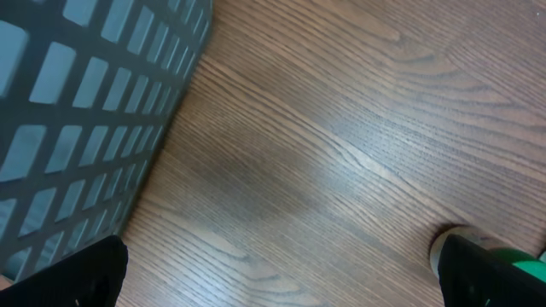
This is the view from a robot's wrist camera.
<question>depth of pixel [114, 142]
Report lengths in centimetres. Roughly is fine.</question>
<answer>That's 19 centimetres.</answer>
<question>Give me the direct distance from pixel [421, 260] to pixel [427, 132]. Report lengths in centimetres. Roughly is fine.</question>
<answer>Just about 14 centimetres.</answer>
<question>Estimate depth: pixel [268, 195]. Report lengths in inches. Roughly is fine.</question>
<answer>Pixel [268, 195] sits about 12 inches away.</answer>
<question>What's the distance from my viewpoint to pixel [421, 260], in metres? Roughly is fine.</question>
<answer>Roughly 0.29 metres from the viewpoint.</answer>
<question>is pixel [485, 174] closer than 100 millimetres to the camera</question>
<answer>nope</answer>
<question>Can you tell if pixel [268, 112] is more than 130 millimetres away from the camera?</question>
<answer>yep</answer>
